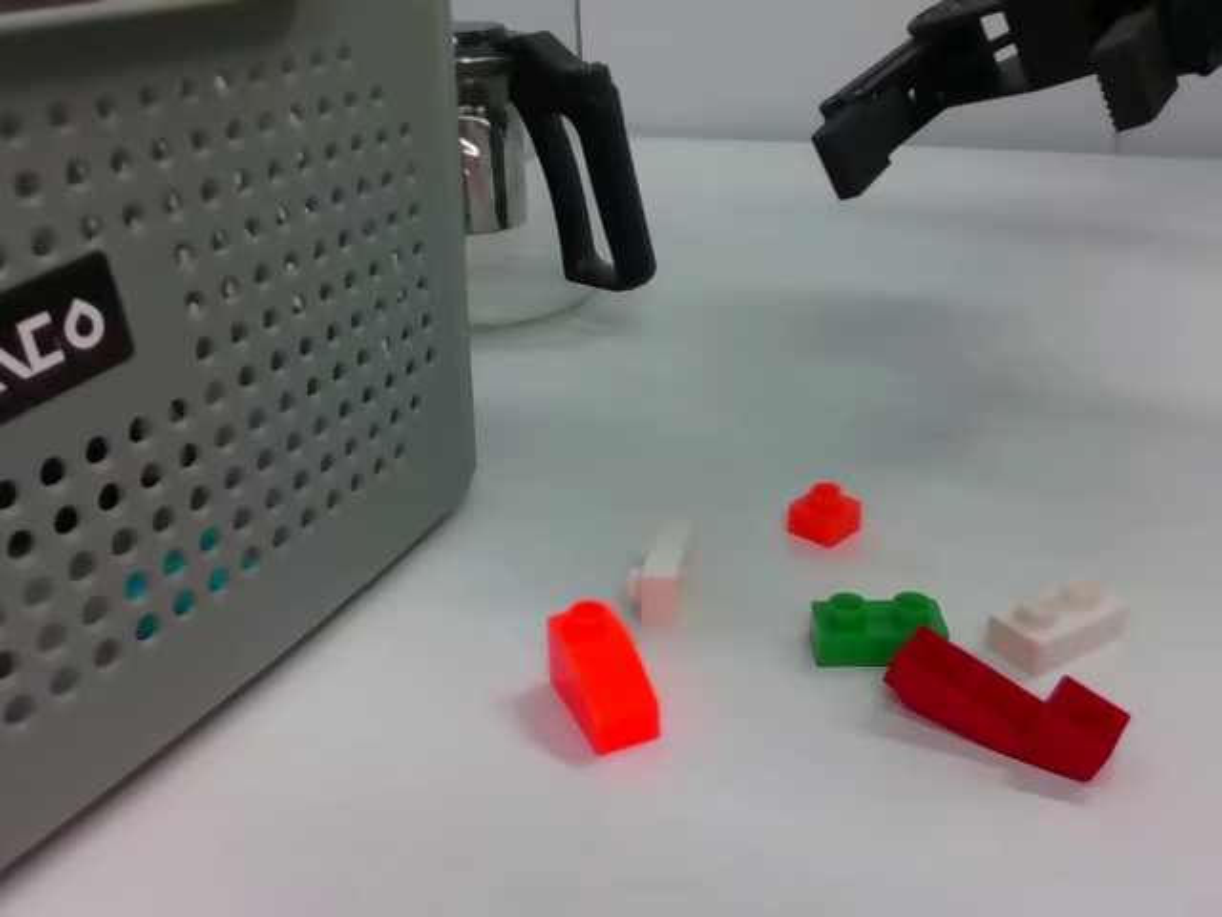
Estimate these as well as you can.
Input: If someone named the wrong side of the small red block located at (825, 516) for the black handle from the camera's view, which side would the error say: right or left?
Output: right
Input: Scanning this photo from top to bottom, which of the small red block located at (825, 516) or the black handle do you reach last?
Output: the small red block
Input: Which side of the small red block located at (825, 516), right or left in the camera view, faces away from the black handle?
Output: right
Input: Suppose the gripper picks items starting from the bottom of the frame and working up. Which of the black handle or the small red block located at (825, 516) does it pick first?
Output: the small red block
